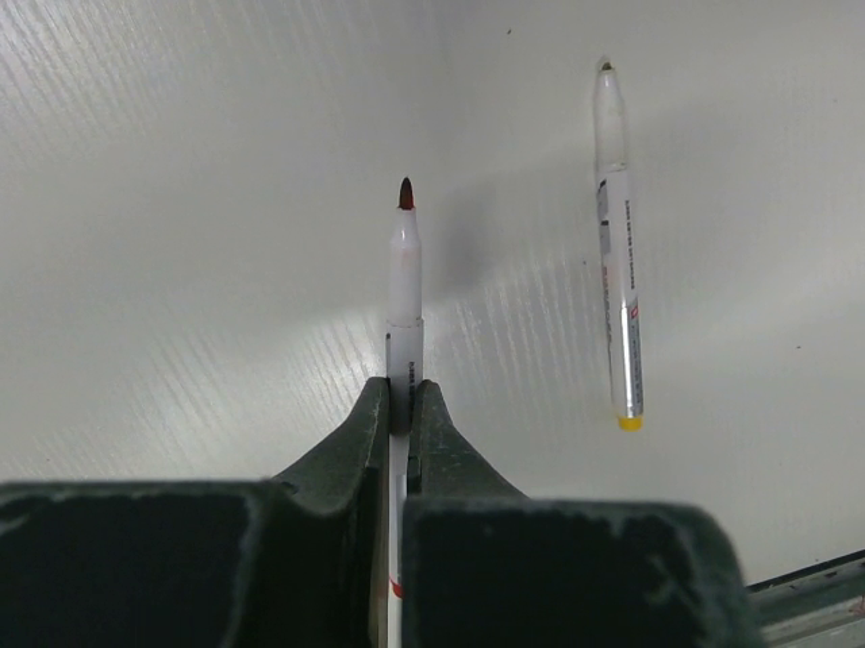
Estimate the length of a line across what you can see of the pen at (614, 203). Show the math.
Physical span ≈ 13.1 cm
Edges: (604, 60), (630, 430)
Span in pixels = √((630 − 604)² + (430 − 60)²) = 371 px
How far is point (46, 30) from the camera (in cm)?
13.5
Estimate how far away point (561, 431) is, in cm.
20.8
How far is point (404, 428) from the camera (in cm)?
10.5
